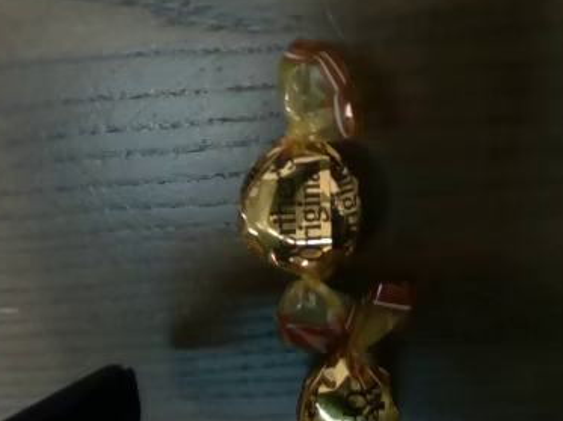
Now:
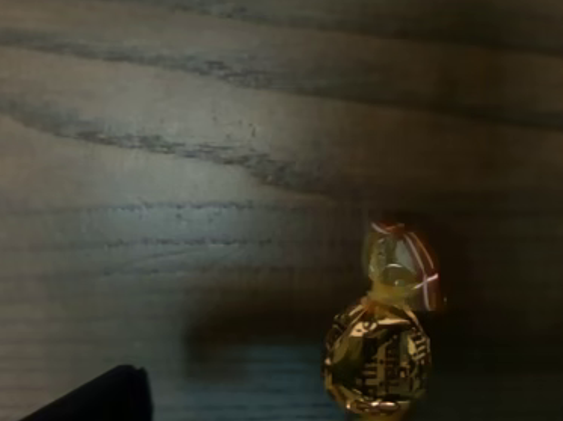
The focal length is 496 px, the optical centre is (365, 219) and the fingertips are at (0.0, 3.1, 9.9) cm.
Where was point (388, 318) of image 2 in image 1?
[307, 156]
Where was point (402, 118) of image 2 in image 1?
out of view
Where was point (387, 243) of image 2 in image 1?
[301, 71]
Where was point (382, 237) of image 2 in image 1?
[296, 65]
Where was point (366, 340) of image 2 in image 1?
[280, 180]
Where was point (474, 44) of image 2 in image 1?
out of view
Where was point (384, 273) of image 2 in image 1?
[299, 107]
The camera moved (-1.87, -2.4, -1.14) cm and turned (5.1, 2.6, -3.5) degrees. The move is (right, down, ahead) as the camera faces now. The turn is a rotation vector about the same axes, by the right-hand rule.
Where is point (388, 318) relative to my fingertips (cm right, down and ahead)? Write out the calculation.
Same point in image 1: (307, 156)
Lens distortion: small
Corrected for the turn = (307, 156) rotated by (-5.1, -2.6, 3.5) degrees = (287, 196)
Shift in y = 196 − 318 = -122 px
Pixels from centre = 196 − 219 = -23 px
Depth = (focal length × move down − pixels from centre × move ahead) ÷ shift = (496 × (-2.4) − (-23) × (-1.14)) ÷ (-122) = (-1190.4 − 26.22) ÷ (-122) = -1216.62 ÷ (-122) = 10.0 cm
Right of the camera = (x − centre x) × depth ÷ focal length = (388 − 365) × 10.0 ÷ 496 = 0.5 cm
Down from the camera = (y − centre y) × depth ÷ focal length = (318 − 219) × 10.0 ÷ 496 = 2.0 cm
Offset = (right, down, depth) − fingertips = (0.5, 2.0, 10.0) − (0.0, 3.1, 9.9) = (0.5, -1.1, 0.1) cm
Would the fingertips close on that exact spot? maybe
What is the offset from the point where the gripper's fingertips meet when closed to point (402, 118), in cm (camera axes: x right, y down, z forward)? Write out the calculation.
Same point in image 1: out of view, so can't triangulate
Depth by eye ≈ 10.4 cm
Right of the camera = (x − centre x) × depth ÷ focal length = (402 − 365) × 10.4 ÷ 496 = 0.8 cm
Down from the camera = (y − centre y) × depth ÷ focal length = (118 − 219) × 10.4 ÷ 496 = -2.1 cm
Offset = (right, down, depth) − fingertips = (0.8, -2.1, 10.4) − (0.0, 3.1, 9.9) = (0.8, -5.2, 0.5) cm
Would the fingertips close on that exact spot? no
